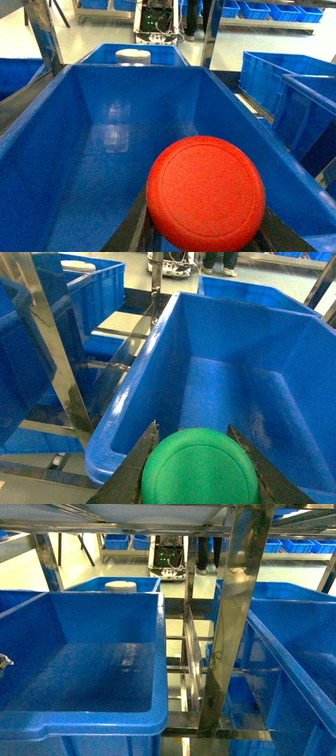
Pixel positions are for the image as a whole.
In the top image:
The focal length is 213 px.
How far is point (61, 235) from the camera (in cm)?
33.2
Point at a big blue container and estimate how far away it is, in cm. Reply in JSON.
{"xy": [32, 123], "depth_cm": 30.0}
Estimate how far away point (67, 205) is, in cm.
37.7
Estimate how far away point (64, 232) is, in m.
0.338
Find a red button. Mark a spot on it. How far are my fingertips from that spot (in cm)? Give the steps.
Where the fingertips would meet: at (190, 178), depth ≈ 10.0 cm
Red button: at (206, 192), depth ≈ 6.4 cm
Forward = object depth − fingertip depth = 6.4 − 10.0 = -3.6 cm
Right of the fingertips ≈ 0.1 cm
Down from the fingertips ≈ -0.4 cm
Straight-line distance = √(forward² + right² + down²) = √((-3.6)² + 0.1² + (-0.4)²) = 3.6 cm
